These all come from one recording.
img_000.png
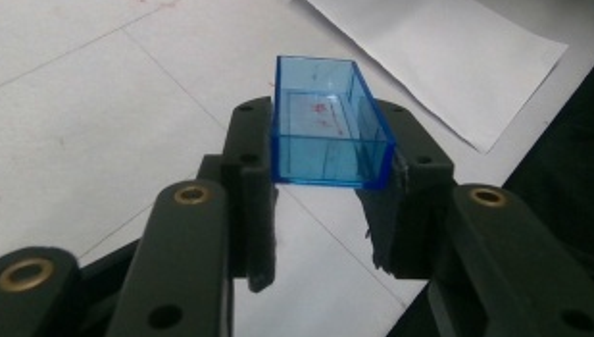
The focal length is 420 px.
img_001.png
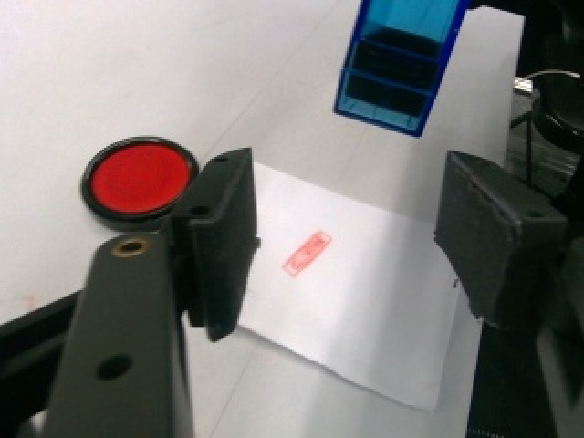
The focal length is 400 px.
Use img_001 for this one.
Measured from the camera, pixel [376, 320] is 211 mm away.
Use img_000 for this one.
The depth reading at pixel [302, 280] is 176 mm.
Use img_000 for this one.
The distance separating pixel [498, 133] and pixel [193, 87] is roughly 170 mm.
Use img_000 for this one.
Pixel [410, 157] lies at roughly 89 mm from the camera.
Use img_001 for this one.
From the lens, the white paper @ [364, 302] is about 217 mm away.
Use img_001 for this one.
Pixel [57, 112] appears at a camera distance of 296 mm.
